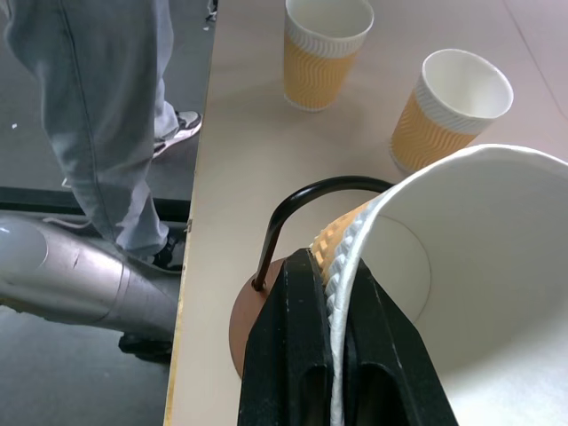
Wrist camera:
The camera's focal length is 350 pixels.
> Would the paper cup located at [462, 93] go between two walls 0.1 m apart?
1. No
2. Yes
2.
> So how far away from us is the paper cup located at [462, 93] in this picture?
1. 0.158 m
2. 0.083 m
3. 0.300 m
3.
